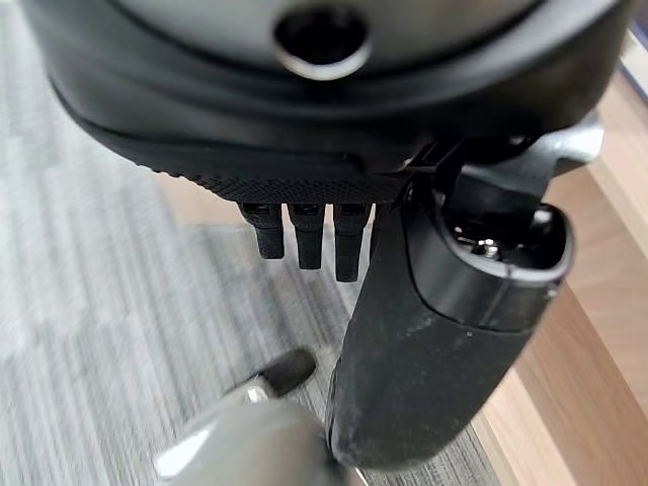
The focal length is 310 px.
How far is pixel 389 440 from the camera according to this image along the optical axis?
81 millimetres

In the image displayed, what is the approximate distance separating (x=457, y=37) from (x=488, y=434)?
2.248ft

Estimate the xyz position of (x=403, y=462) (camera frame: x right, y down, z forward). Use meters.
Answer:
(0.018, 0.056, 0.083)

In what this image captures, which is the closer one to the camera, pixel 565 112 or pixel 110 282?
pixel 565 112

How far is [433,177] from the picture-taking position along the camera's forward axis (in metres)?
0.06

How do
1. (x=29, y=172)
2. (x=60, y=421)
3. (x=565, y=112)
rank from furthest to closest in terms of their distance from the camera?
(x=29, y=172) → (x=60, y=421) → (x=565, y=112)

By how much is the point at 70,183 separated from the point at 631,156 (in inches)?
36.85

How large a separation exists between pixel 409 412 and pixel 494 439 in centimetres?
62.1

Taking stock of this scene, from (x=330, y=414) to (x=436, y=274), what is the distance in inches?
2.71

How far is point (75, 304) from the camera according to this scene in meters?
0.58

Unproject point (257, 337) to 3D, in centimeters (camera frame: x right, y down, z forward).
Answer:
(-16.1, 16.4, 60.8)

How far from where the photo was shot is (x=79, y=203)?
644 mm

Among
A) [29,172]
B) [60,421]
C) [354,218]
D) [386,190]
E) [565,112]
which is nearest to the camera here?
[565,112]

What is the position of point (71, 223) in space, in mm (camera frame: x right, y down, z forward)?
(-547, -65, 628)

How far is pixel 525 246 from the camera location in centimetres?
6.1

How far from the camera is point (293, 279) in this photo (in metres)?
0.66

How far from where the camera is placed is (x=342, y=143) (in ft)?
0.18

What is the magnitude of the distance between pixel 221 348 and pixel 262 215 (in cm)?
54.7

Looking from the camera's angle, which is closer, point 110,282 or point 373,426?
point 373,426

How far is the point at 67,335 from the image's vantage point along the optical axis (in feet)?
1.84

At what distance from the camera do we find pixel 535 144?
54 mm

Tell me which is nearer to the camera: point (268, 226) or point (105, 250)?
point (268, 226)

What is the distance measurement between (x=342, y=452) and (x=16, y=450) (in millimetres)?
712
